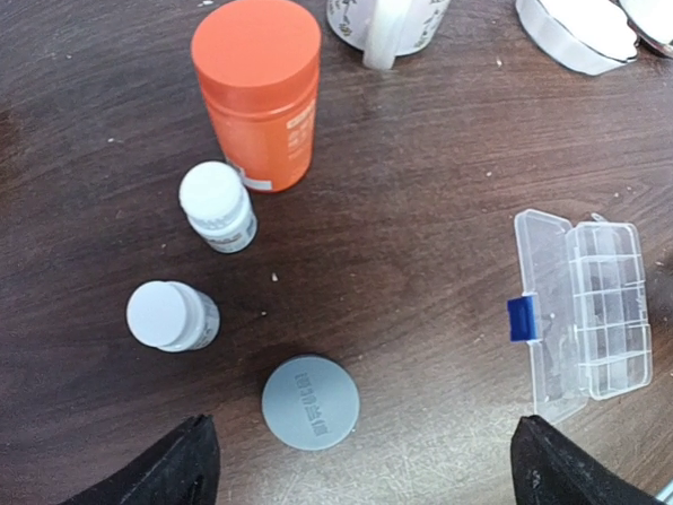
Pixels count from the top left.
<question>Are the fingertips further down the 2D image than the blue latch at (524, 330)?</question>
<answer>yes</answer>
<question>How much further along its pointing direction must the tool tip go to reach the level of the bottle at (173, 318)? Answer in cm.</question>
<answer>5.6</answer>
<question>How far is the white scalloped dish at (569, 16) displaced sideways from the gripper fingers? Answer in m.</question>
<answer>right 0.182</answer>
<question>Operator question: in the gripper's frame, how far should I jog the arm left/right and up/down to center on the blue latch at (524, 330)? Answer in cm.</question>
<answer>right 8.9; down 3.8</answer>
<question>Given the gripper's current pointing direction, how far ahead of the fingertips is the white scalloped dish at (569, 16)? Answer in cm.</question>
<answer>26.5</answer>
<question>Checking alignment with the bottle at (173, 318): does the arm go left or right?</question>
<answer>left</answer>
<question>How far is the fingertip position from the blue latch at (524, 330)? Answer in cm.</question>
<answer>13.8</answer>
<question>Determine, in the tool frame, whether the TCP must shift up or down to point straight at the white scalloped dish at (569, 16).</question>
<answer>up</answer>
